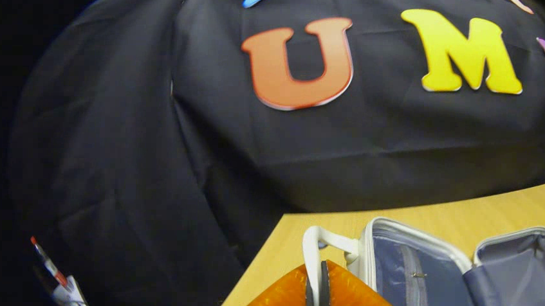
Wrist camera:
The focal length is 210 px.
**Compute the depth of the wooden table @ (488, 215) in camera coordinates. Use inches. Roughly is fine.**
12 inches.

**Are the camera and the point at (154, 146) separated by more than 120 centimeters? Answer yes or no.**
No.

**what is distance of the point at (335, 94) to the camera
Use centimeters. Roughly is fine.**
48 centimeters.

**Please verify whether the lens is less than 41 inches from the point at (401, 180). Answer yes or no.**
Yes.

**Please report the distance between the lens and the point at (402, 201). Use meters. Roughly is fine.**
0.47 meters.

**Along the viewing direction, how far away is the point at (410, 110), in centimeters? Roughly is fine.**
41 centimeters.

